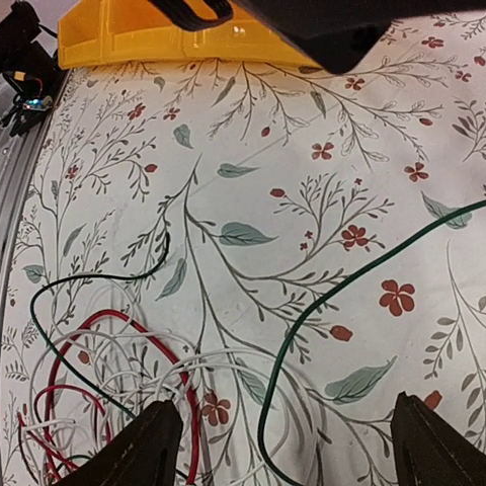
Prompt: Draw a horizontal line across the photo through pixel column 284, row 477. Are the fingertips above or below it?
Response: The fingertips appear above pixel column 284, row 477 in the photo.

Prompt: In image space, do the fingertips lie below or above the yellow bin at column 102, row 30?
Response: The fingertips appear below the yellow bin at column 102, row 30 in the camera image.

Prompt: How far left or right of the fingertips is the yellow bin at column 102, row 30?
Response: About 7.0 inches to the left.

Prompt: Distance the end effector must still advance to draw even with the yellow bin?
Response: Around 10.8 inches forward.

